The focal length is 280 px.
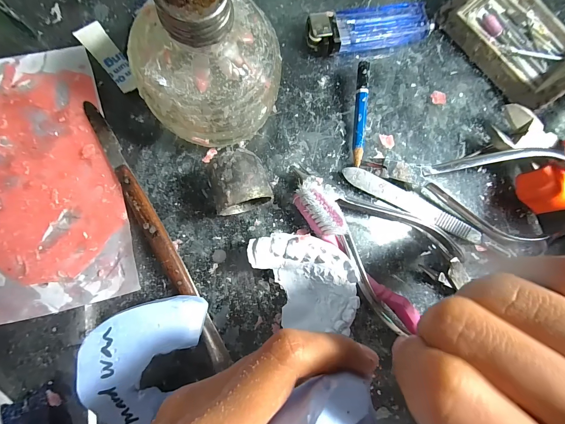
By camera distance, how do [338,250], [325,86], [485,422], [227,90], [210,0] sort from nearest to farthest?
[485,422]
[210,0]
[227,90]
[338,250]
[325,86]

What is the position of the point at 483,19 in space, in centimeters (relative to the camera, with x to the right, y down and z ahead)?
(14.1, -13.4, 20.3)

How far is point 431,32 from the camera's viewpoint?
8.16 inches

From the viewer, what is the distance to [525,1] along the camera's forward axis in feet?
0.681

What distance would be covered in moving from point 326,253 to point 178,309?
82 mm

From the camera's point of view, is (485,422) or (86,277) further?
(86,277)

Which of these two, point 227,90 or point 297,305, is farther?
point 297,305

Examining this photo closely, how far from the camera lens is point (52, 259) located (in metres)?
0.153

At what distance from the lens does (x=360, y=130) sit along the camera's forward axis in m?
0.181

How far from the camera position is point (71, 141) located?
16.1 cm

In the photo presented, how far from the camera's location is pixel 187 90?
133 mm

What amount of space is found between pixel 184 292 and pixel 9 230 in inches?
3.97

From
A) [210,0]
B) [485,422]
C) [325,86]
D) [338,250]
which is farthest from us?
[325,86]

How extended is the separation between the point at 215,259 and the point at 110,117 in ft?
0.342

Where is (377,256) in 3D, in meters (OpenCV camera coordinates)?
(0.062, 0.029, 0.181)

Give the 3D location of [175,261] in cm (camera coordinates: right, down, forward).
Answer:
(-6.0, 2.8, 15.6)

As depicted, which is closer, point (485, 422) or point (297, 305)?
point (485, 422)

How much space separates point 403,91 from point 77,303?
242 millimetres

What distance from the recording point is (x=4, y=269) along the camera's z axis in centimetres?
15.0

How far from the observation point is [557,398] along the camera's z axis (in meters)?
0.063

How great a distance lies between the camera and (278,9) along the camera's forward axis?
19.5 centimetres

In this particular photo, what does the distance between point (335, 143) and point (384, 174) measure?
1.50 inches
